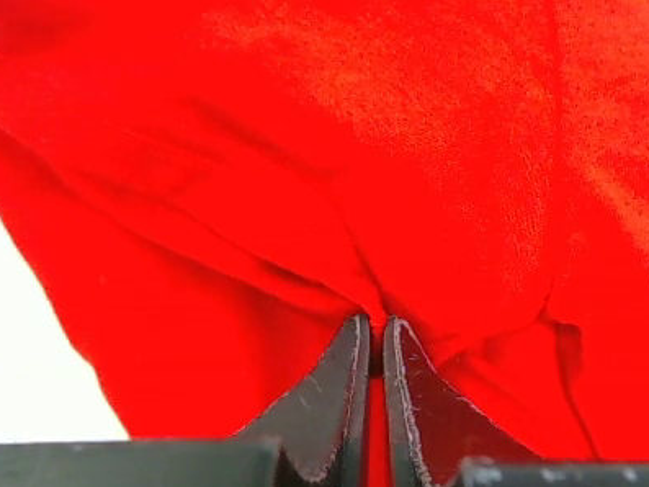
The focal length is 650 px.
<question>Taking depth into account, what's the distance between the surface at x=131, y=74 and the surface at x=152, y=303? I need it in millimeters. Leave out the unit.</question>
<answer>57</answer>
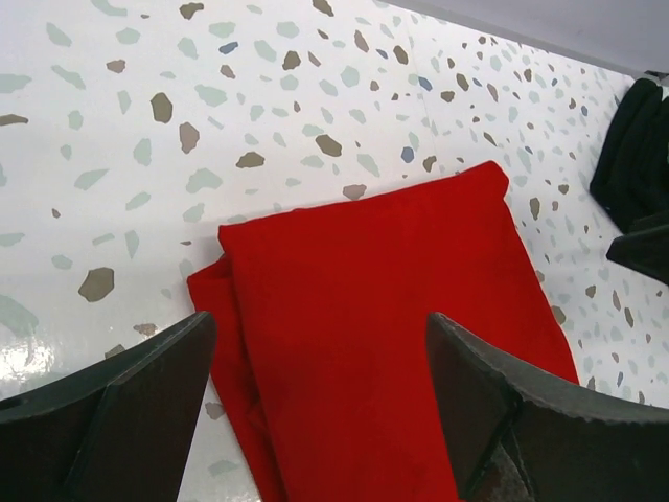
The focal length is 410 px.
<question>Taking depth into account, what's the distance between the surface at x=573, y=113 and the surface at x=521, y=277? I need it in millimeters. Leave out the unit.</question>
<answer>257</answer>
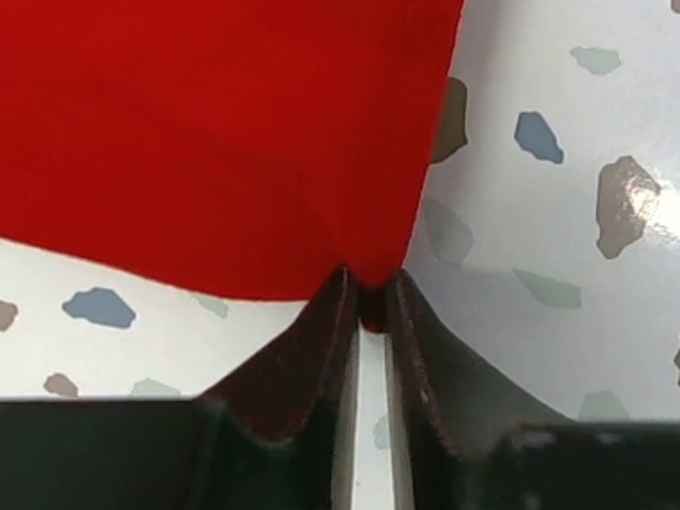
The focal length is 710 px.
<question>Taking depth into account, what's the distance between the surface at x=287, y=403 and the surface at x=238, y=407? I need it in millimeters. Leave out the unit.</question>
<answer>5</answer>
